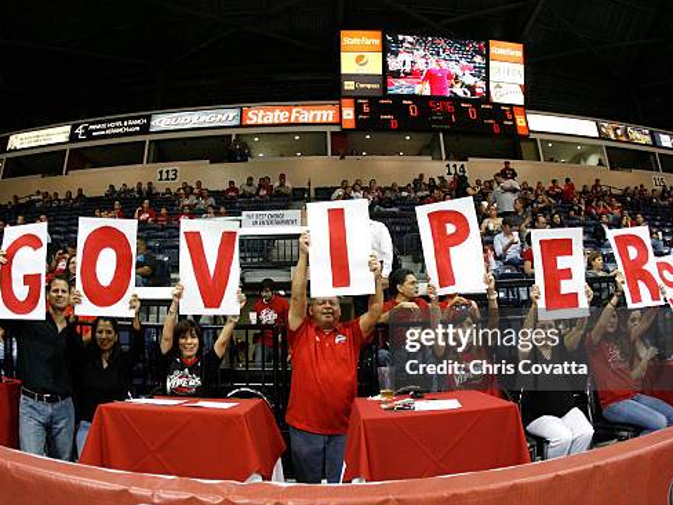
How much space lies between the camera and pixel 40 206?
1652cm

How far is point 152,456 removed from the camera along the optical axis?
9.00 feet

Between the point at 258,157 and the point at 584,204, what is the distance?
1174cm

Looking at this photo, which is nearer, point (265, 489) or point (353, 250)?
point (265, 489)

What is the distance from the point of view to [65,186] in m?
20.1

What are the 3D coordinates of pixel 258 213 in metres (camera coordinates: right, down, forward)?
(-1.69, -0.85, 10.95)

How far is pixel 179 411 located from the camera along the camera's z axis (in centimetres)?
272

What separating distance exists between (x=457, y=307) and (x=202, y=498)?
322 cm

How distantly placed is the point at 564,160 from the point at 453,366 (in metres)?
20.7

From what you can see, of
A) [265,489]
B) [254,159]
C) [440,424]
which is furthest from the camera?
[254,159]

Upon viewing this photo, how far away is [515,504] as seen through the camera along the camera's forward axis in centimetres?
141

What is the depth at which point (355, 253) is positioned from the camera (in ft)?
11.3

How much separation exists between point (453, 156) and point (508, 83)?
4607 millimetres

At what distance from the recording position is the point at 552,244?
4062 mm

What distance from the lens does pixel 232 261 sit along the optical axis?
3580mm

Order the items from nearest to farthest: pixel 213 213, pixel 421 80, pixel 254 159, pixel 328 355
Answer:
pixel 328 355 → pixel 213 213 → pixel 421 80 → pixel 254 159

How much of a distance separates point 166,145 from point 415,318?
18728 mm

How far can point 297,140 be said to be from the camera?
20410mm

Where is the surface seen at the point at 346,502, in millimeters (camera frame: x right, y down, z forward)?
(26, 654, 1327)

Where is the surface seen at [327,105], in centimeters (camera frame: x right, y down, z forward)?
(-36, -560, 1943)

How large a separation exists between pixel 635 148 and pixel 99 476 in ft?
82.5

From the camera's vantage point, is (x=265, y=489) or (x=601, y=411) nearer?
(x=265, y=489)

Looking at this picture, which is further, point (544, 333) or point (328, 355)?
point (544, 333)
